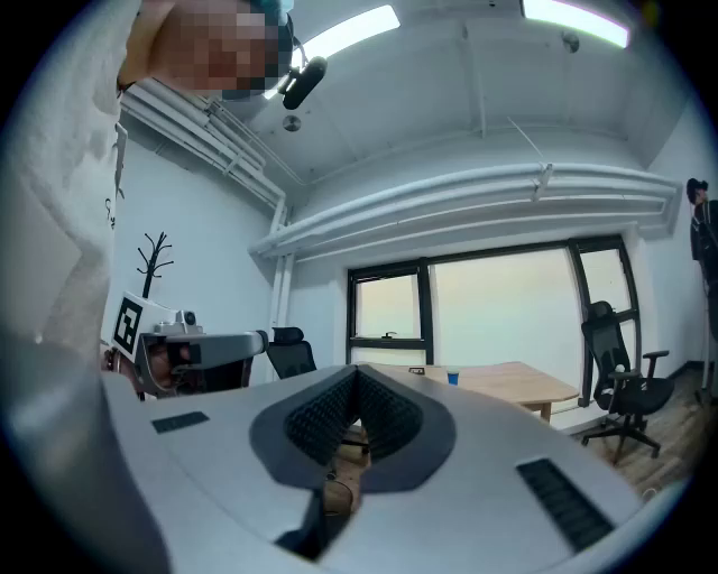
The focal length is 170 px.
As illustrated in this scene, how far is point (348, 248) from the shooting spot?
191.5 centimetres

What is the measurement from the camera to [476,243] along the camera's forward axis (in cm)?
135.9

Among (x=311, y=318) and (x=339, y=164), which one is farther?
(x=339, y=164)

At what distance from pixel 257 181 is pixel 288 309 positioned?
1.734m

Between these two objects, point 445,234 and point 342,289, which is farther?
point 342,289

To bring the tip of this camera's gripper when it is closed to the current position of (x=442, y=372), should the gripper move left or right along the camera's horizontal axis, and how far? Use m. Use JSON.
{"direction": "right", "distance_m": 0.595}

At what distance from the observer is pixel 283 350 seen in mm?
1349

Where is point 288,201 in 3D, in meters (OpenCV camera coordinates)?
(-1.113, -1.283, 2.416)

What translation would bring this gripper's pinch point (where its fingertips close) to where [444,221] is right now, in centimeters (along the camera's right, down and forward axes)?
(81.1, -61.9, 132.0)

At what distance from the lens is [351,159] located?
205.6 cm

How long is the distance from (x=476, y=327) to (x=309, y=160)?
2.934m

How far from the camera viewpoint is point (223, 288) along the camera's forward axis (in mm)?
1661

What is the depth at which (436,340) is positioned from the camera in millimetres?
1555

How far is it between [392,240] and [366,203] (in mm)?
549

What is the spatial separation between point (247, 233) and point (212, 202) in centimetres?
60.6

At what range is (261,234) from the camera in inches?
87.01

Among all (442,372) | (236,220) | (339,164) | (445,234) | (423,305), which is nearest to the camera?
(442,372)

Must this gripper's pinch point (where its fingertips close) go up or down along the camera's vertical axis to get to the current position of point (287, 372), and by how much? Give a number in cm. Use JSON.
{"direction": "down", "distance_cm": 69.4}

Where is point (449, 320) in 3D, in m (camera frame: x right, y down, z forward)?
(0.907, 0.385, 1.548)

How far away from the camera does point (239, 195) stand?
6.122 feet

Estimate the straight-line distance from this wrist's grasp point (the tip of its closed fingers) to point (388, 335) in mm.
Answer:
1810

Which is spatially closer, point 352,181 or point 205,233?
point 205,233

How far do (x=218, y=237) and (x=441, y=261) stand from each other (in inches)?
101.29

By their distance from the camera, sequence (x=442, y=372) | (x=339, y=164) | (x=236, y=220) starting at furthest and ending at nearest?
1. (x=339, y=164)
2. (x=236, y=220)
3. (x=442, y=372)

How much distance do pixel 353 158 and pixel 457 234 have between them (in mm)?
1737

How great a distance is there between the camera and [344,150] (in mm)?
1919

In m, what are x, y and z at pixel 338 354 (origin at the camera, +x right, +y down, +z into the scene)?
(-0.224, 0.795, 1.733)
